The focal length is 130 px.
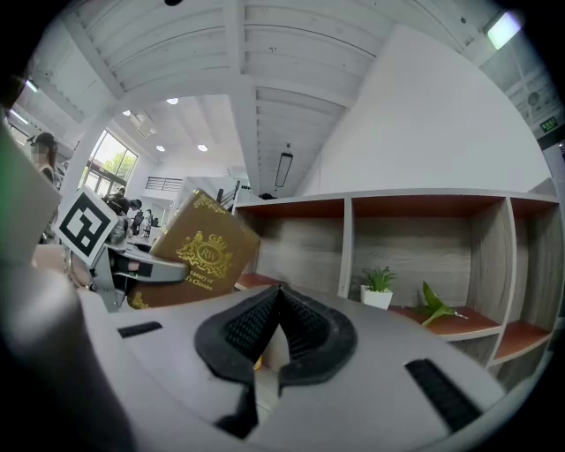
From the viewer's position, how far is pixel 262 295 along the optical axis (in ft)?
0.295

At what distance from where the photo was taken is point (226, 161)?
5.233 metres

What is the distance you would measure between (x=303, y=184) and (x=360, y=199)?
9.793 feet

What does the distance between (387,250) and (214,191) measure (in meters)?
4.750

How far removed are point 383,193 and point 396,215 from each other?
0.129 m

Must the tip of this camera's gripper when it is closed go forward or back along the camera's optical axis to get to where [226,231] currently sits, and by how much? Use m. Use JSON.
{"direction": "forward", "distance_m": 0.109}

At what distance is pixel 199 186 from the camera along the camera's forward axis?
3.190 meters

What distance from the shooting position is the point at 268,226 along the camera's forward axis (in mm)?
463

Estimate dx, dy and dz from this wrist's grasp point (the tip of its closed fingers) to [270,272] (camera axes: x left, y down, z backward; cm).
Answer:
(3.5, 11.2, -31.1)

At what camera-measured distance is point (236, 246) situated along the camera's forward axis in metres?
0.229

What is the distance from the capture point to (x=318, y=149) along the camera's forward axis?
2.137m

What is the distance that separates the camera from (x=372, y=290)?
8.05 inches

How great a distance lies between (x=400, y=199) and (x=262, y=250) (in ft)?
1.345

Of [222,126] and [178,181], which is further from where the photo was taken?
[178,181]

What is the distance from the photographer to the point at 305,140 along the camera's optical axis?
1980 mm

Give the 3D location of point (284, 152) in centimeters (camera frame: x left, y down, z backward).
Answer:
(-2.4, -132.2, -233.2)

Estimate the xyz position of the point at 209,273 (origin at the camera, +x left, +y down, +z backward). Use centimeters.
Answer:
(12.2, 8.5, -19.5)

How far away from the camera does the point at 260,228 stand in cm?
46.9

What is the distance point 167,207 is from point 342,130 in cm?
780.1

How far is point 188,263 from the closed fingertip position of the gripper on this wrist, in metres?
0.155

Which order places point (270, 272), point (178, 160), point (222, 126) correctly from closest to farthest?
point (270, 272) < point (222, 126) < point (178, 160)

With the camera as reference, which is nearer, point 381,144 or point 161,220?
point 381,144

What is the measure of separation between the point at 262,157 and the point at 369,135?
7.051ft

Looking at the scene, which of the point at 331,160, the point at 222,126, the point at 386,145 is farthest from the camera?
the point at 222,126

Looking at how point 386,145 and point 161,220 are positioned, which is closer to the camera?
point 386,145

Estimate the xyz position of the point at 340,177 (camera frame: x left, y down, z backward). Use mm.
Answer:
(-608, -474, -1315)

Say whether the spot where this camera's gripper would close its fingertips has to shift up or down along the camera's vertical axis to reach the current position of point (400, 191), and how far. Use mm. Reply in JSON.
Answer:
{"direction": "up", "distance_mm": 101}
